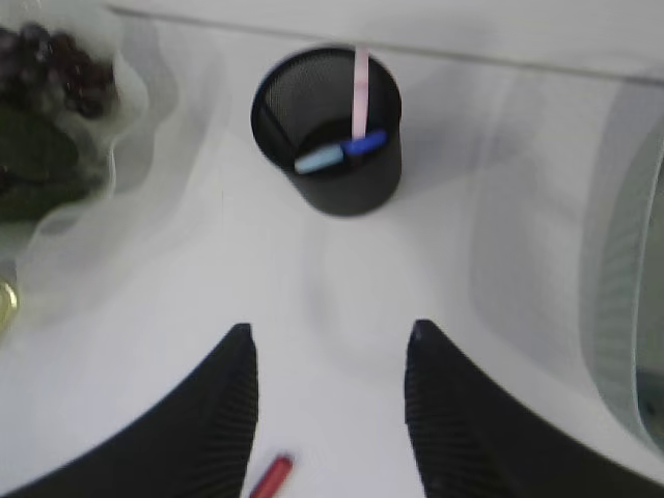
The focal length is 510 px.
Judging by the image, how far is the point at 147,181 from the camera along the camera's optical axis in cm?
39.6

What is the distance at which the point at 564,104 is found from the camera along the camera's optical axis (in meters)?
0.358

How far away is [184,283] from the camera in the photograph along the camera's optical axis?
14.70 inches

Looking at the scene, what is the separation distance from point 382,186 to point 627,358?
0.158 meters

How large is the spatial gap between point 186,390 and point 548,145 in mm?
329

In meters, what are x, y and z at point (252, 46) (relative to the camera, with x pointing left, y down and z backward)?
(0.065, -0.147, -0.409)

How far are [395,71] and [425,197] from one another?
102 millimetres

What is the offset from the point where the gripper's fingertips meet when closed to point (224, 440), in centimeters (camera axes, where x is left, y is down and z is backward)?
(1.7, 1.0, 3.5)

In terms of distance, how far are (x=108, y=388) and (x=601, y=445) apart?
1.076 ft

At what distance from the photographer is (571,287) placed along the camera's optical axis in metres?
0.332

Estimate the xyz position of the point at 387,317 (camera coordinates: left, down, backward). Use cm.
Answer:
(-3.6, 6.0, -34.6)

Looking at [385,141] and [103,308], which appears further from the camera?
[103,308]

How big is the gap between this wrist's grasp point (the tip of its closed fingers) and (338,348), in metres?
0.233

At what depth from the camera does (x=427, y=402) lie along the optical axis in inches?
3.91

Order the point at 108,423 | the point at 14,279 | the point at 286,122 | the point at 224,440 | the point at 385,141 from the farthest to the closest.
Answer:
the point at 14,279
the point at 108,423
the point at 286,122
the point at 385,141
the point at 224,440

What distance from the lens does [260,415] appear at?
1.136 feet

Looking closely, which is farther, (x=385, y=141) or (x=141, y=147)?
(x=141, y=147)

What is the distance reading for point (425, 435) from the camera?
0.101 m

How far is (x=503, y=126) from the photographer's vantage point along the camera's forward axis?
0.362 metres

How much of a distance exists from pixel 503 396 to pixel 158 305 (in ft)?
1.080

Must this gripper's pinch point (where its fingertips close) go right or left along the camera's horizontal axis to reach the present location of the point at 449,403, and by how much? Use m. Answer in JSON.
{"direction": "right", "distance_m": 0.020}

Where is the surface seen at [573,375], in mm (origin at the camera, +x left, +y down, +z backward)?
(-149, 91, -321)

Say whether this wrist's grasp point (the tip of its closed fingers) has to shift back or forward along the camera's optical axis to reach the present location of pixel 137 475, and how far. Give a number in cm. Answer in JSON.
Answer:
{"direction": "back", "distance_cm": 5.8}

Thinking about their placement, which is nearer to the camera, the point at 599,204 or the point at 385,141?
the point at 385,141

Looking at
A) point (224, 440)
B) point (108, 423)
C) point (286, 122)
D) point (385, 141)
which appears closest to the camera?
point (224, 440)

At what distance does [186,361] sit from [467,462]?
317mm

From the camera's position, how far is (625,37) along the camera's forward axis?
0.361 m
